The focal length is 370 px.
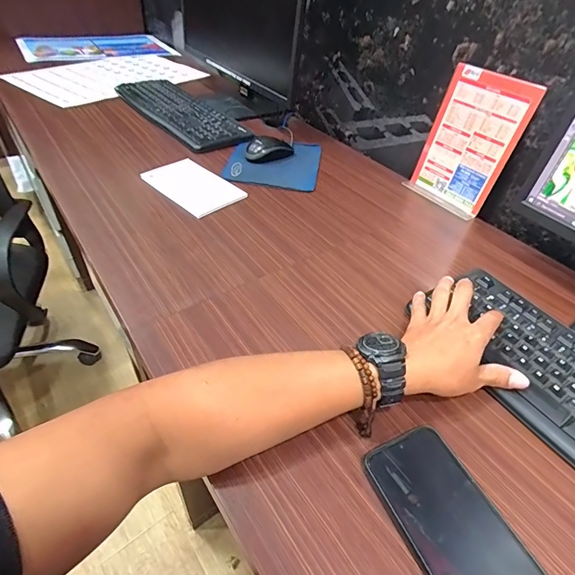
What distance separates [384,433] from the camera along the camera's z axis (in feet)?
1.156

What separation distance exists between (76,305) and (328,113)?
112.7 cm

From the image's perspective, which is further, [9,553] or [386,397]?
[386,397]

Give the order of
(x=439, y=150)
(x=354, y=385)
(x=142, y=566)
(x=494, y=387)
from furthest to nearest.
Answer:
1. (x=142, y=566)
2. (x=439, y=150)
3. (x=494, y=387)
4. (x=354, y=385)

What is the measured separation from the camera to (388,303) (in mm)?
522

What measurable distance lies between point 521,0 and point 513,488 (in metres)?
0.637

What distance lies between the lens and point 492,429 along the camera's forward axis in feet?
1.203

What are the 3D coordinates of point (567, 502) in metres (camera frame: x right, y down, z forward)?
(0.245, 0.187, 0.323)

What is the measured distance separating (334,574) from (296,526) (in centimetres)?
4.1

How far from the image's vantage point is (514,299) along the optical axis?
1.568 feet

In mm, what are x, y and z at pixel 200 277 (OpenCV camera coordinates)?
(-115, -14, 488)

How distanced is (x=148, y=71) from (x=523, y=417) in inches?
51.53

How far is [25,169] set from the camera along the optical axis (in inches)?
71.60

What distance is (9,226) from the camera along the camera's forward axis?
0.816 m

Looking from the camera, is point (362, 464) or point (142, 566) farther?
point (142, 566)

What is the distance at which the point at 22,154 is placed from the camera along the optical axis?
1.674 m

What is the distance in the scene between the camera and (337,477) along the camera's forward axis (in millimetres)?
318

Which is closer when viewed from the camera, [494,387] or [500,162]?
[494,387]

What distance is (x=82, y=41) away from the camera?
3.971 ft

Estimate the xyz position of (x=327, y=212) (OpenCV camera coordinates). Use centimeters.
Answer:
(7.0, -13.0, 64.1)

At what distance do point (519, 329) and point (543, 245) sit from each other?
267 millimetres

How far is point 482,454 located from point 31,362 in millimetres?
1382

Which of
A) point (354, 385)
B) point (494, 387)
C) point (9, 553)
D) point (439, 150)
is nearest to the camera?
point (9, 553)
